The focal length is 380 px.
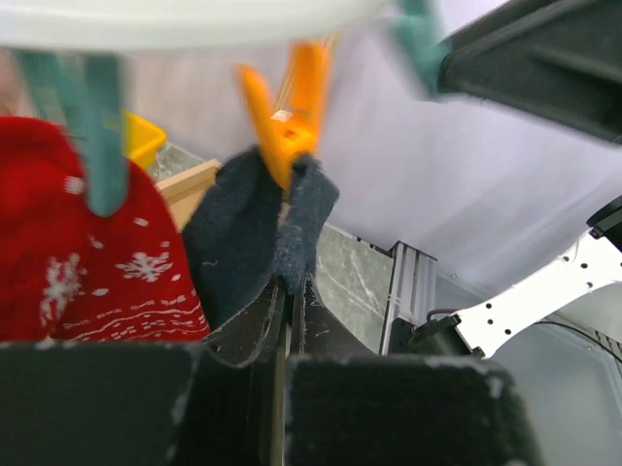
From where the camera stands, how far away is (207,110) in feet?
2.322

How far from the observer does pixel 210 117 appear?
71.7 cm

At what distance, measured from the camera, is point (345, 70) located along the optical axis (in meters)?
0.596

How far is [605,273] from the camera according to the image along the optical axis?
16.19 inches

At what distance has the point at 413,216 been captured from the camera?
0.739 metres

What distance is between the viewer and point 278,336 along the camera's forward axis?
3.40 inches

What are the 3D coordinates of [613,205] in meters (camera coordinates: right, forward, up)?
(0.336, 0.416, 0.033)

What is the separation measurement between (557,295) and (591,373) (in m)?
0.491

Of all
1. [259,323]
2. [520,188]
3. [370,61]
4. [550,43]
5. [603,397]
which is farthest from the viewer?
[603,397]

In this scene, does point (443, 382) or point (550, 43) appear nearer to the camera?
point (443, 382)

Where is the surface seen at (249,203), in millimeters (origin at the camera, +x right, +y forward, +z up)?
(-27, 169, 14)

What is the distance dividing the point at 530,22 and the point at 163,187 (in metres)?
0.529

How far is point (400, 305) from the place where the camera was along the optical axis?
2.227 ft

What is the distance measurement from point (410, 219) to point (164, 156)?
0.480 meters

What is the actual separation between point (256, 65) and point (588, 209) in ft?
2.005

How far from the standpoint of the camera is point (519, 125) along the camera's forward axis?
1.903 ft

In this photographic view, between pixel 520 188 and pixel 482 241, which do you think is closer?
pixel 520 188
